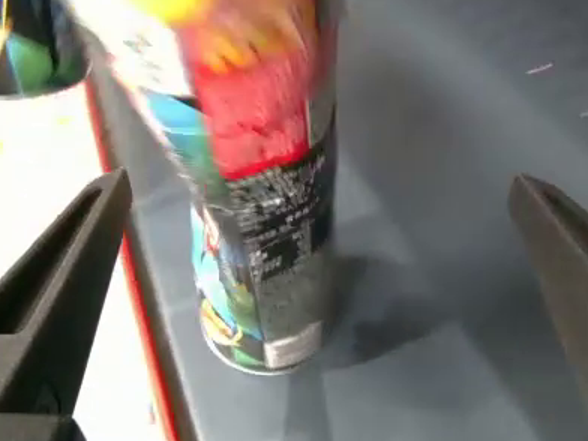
Looking at the surface at (384, 239) and the surface at (449, 416), what sits nearer the lens is the surface at (449, 416).
The actual distance between the surface at (449, 416) and the surface at (363, 389) is close to 4.1 centimetres.
The 3D distance between the surface at (581, 156) and the surface at (546, 152) comes to 2.1 centimetres.
Given the surface at (30, 263) and the surface at (363, 389), the farther one from the lens is the surface at (363, 389).
The range from the camera to the surface at (494, 408) is 23.1 centimetres.
The z-distance from the camera to the surface at (581, 156) is 31.1 centimetres.
The estimated depth of the surface at (546, 152) from the camera is 31.5 centimetres.
